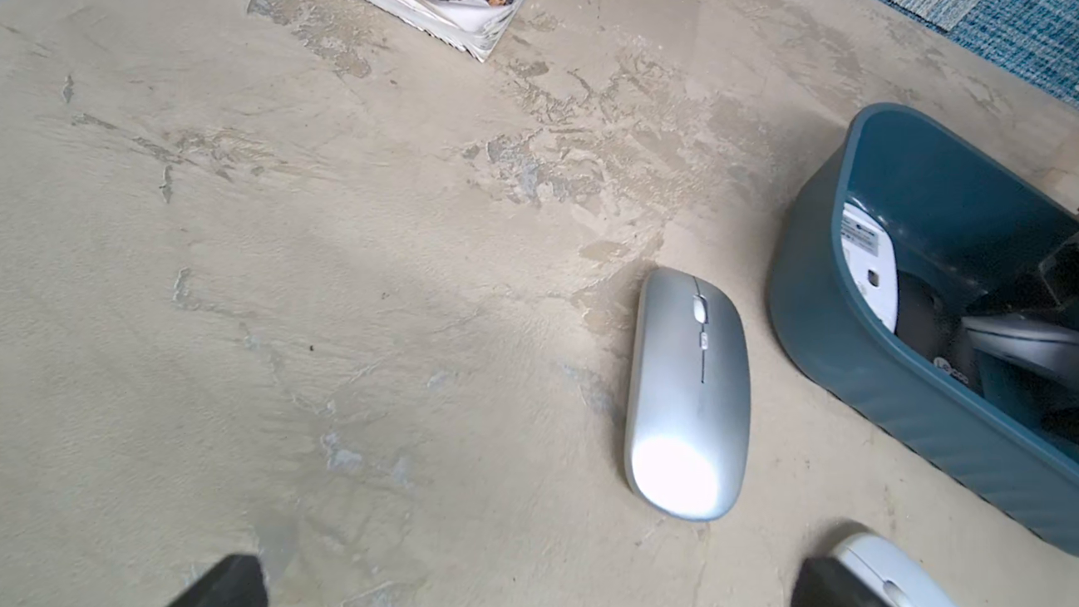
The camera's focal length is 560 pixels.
Can you measure the bench @ <197, 299> to the silver mouse @ <687, 395>, in cm? Round it. Tell me briefly. -> Roughly 20 centimetres.
In this picture, how far from the camera is the silver mouse @ <687, 395>, in cm? Round it. Tell me briefly. -> It's roughly 23 centimetres from the lens.
The silver mouse @ <687, 395>: how wide, in cm? Round it. Tell me briefly. -> It's about 6 centimetres across.
How long is the silver mouse @ <687, 395> from one end to the other, in cm? Round it. Tell me briefly. -> That's around 10 centimetres.
